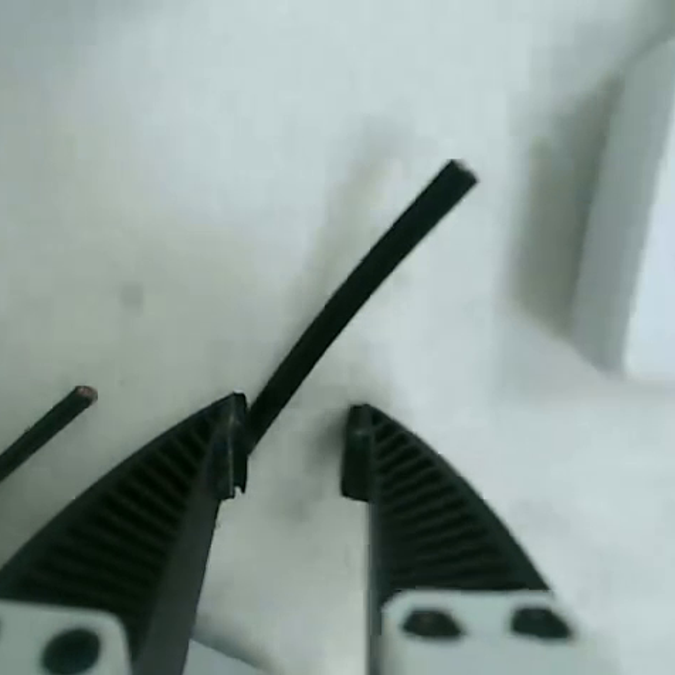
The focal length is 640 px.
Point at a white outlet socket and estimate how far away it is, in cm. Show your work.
Location: (662, 213)
Endpoints: (653, 53), (653, 379)
Span in the image = 379 - 53 = 326 px
Real span ≈ 5.4 cm
Distance from the camera = focal length × real span / span in the image = 640 × 5.4 / 326 = 10.6 cm
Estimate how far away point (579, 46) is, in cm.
11.5
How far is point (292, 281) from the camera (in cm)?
13.1
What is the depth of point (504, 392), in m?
0.132
